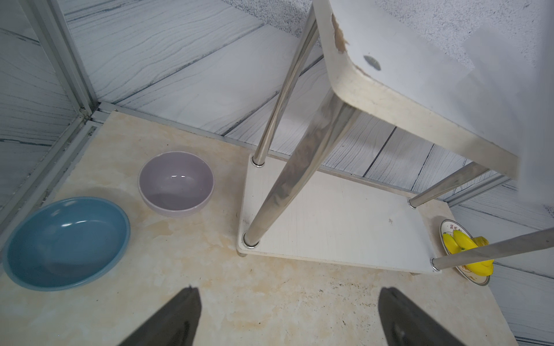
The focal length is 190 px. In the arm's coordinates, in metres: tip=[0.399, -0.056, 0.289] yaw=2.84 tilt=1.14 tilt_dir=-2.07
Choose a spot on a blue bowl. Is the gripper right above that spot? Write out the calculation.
Blue bowl: pixel (65, 242)
Where the gripper would land: (213, 321)
Offset right in the image ~ -0.218 m
Offset up in the image ~ 0.082 m
Image right, in the arm's axes = (cos(yaw), sin(yaw)) = (cos(2.84), sin(2.84)) = (-0.955, 0.297)
Image up, in the arm's axes = (-sin(yaw), cos(yaw)) = (-0.297, -0.955)
Move = offset right * image right + offset up * image up = -0.218 * (-0.955, 0.297) + 0.082 * (-0.297, -0.955) = (0.184, -0.143) m
New position = tip + move = (0.399, -0.056) + (0.184, -0.143) = (0.583, -0.199) m
Length of the move = sqrt(0.184**2 + (-0.143)**2) = 0.233 m
Lined up (within 0.02 m)? 0.233 >= 0.02, so no
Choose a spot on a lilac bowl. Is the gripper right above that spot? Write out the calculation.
Lilac bowl: pixel (176, 182)
Where the gripper would land: (213, 321)
Offset right in the image ~ -0.111 m
Offset up in the image ~ 0.199 m
Image right, in the arm's axes = (cos(yaw), sin(yaw)) = (cos(2.84), sin(2.84)) = (-0.955, 0.297)
Image up, in the arm's axes = (-sin(yaw), cos(yaw)) = (-0.297, -0.955)
Move = offset right * image right + offset up * image up = -0.111 * (-0.955, 0.297) + 0.199 * (-0.297, -0.955) = (0.047, -0.223) m
New position = tip + move = (0.399, -0.056) + (0.047, -0.223) = (0.446, -0.279) m
Length of the move = sqrt(0.047**2 + (-0.223)**2) = 0.228 m
Lined up (within 0.02 m)? 0.228 >= 0.02, so no
